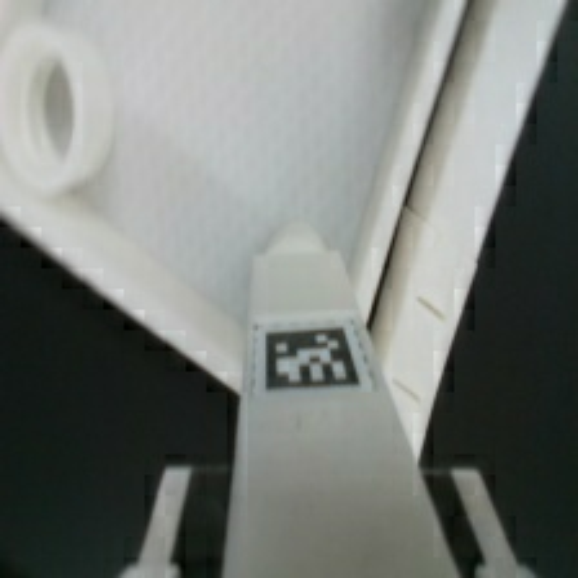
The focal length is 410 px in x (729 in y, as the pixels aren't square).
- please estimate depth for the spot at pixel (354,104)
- 16.7 cm
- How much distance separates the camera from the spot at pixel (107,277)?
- 15.6 cm
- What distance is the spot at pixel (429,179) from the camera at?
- 14.8 cm
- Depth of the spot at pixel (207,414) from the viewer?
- 18.8 cm
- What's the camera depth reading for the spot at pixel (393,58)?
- 16.4 cm
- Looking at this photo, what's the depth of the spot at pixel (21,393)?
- 18.9 cm
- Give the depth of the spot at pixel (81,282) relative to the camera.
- 18.2 cm
